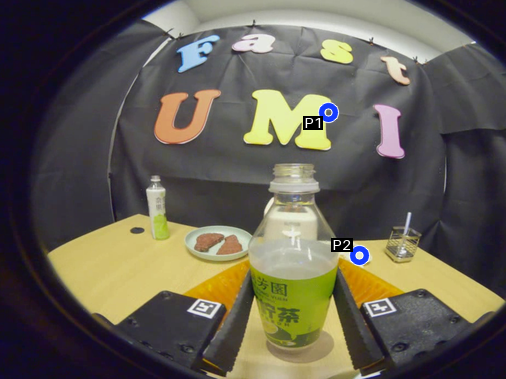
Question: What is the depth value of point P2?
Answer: 39.2cm

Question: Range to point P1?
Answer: 60.5cm

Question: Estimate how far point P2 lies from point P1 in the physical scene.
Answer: 61.4cm

